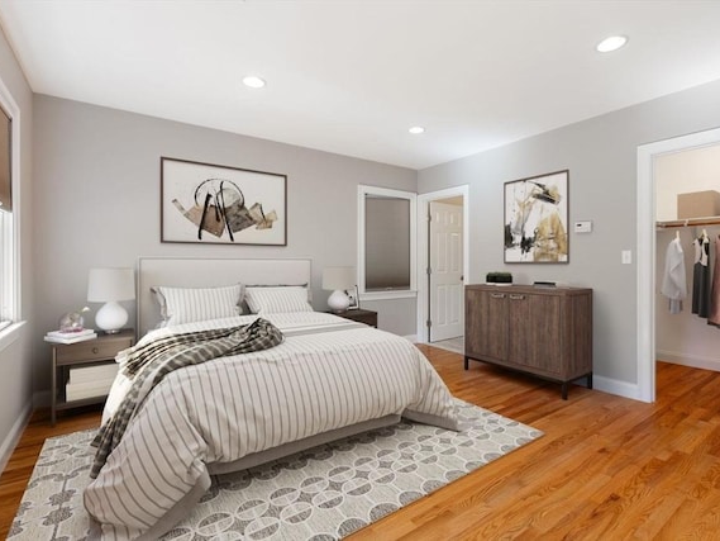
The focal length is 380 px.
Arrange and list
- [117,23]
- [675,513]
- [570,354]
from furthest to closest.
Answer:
[570,354]
[117,23]
[675,513]

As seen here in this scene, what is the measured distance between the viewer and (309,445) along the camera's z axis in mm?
2129

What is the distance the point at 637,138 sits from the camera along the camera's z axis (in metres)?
3.00

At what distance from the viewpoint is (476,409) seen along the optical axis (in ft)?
9.42

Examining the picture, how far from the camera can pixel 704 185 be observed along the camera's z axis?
12.5 feet

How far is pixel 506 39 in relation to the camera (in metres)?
2.20

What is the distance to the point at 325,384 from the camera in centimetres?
213

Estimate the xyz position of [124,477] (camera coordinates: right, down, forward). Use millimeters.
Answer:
(-970, 854, 1600)

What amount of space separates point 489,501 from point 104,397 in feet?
9.24

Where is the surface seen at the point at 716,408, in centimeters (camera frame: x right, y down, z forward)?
(278, 107, 279)

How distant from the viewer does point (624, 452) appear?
2.19 m

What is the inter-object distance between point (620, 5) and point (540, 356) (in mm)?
2540

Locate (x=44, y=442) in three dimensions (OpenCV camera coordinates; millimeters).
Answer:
(-1990, 1091, 2476)

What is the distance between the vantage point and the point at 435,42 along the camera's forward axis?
7.39 feet

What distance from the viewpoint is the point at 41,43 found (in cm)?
241

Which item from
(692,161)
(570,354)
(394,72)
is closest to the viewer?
(394,72)

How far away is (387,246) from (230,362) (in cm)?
334

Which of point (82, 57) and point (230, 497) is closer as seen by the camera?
point (230, 497)

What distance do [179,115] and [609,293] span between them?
4183 mm

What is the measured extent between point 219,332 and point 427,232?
135 inches

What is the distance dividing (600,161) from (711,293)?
5.99 ft

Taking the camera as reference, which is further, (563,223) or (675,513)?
(563,223)

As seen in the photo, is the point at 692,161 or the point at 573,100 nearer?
the point at 573,100
